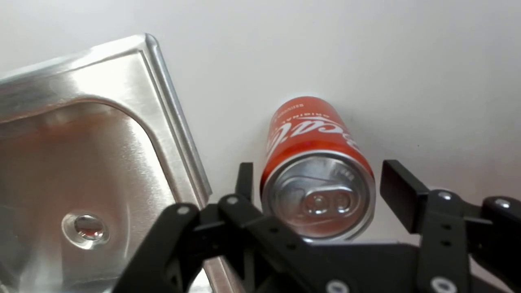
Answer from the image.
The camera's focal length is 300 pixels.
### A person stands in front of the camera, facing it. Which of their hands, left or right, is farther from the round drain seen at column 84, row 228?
left

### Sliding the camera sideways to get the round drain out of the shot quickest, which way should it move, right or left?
right

